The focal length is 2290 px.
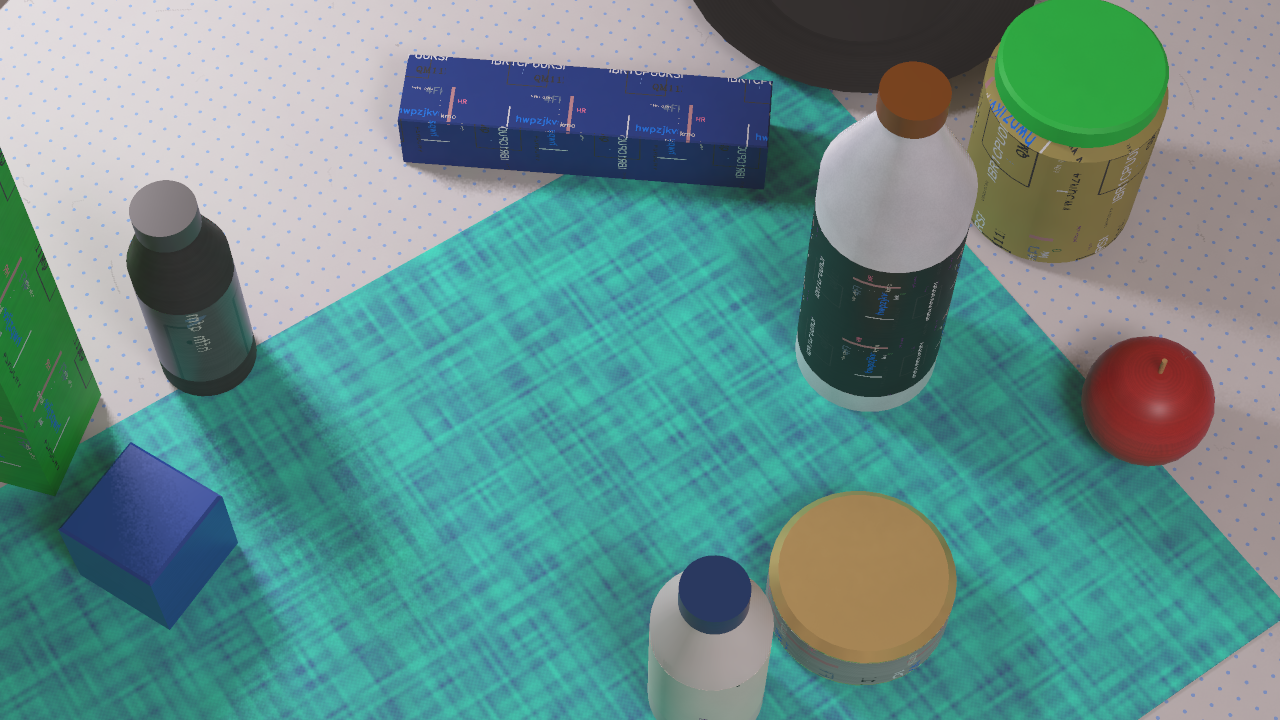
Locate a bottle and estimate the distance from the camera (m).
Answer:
(709, 644), 0.947 m

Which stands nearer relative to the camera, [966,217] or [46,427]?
[966,217]

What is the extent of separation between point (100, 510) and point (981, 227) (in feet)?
1.489

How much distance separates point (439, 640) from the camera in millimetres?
1050

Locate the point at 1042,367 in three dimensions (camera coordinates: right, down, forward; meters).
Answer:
(0.198, 0.004, 1.124)

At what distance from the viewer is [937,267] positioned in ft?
3.296

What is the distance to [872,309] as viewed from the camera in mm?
1028

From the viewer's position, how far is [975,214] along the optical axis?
115.2 centimetres

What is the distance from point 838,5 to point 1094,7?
0.583 feet

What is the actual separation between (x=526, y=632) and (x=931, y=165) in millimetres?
286

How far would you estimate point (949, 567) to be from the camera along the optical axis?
1.033m

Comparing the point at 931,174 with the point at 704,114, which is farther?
the point at 704,114

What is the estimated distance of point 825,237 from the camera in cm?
100.8

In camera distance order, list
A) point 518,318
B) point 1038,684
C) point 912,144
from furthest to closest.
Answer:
point 518,318 > point 1038,684 > point 912,144

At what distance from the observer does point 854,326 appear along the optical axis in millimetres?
1045

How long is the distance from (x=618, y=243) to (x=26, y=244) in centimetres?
30.9

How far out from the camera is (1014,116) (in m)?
1.073

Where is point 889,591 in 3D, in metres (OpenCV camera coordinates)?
(0.112, 0.104, 1.026)
